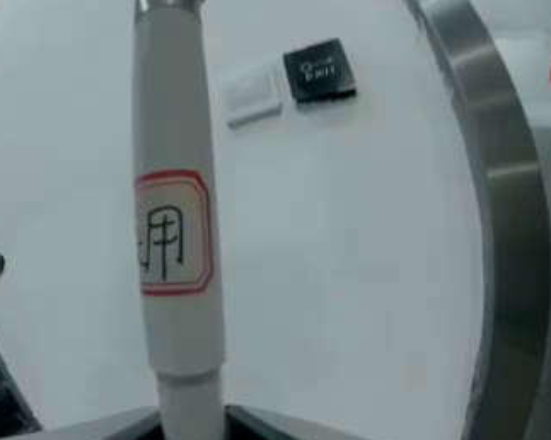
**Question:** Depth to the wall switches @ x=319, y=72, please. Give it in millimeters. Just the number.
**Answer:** 346

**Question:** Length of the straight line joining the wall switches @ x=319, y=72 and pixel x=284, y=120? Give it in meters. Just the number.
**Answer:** 0.080

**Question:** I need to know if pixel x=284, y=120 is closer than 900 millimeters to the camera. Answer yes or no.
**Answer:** Yes

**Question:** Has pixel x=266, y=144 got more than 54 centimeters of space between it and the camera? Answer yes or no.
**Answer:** No

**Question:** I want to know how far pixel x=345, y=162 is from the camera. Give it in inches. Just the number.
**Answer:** 13.1

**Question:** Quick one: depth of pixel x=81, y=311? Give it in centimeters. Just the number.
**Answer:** 49.8

